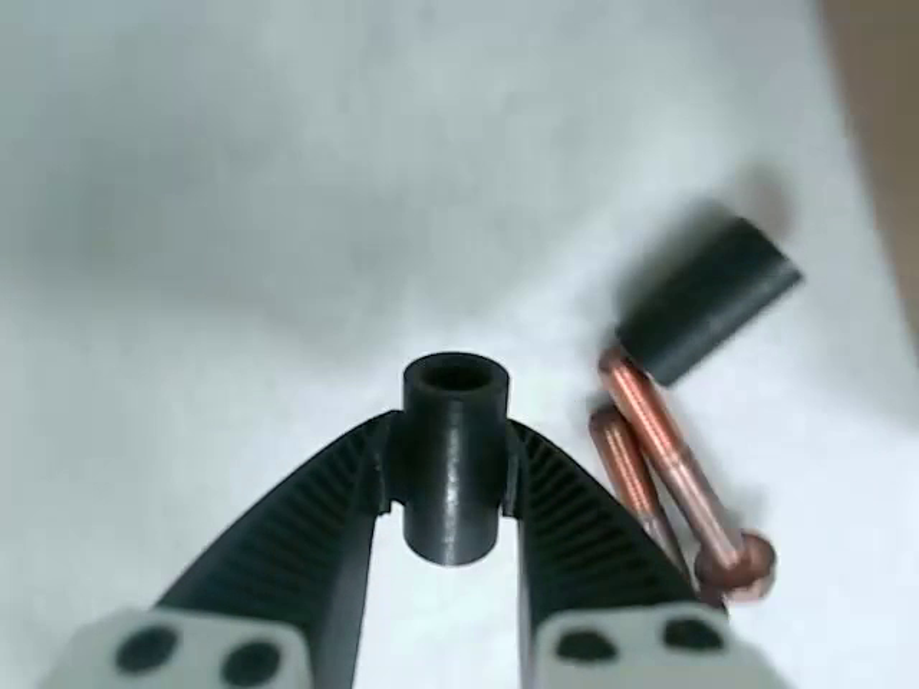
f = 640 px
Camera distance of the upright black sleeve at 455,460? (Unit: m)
roughly 0.118 m
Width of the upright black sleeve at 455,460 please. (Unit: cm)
roughly 2.4 cm
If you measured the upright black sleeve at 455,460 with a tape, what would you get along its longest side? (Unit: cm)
roughly 4.1 cm
